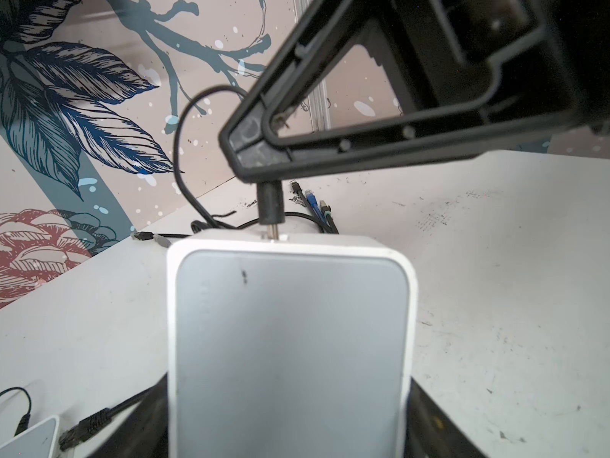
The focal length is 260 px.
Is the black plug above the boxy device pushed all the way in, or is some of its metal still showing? Some metal is still showing
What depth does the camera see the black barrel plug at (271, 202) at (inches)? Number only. 3.0
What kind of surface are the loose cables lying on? They are lying on a white tabletop with dark scuff marks.
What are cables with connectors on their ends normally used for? They are used to carry power or data between devices.
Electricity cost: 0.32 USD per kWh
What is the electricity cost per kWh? 0.32 USD per kWh
